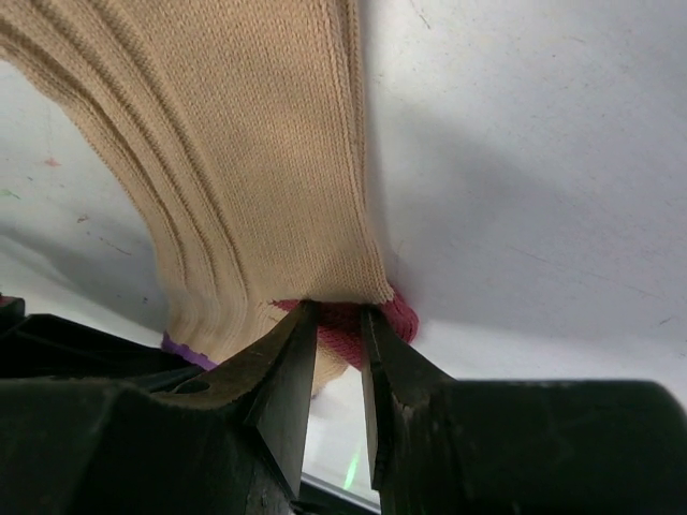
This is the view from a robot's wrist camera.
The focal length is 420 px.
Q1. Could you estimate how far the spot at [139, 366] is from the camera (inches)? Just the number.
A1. 7.6

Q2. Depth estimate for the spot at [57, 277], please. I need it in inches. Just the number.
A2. 8.2

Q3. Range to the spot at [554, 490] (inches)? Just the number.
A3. 1.1

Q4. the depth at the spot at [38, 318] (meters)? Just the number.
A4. 0.188

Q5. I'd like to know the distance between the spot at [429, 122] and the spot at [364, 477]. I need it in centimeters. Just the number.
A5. 30.9

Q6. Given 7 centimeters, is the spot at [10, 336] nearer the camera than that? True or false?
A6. false

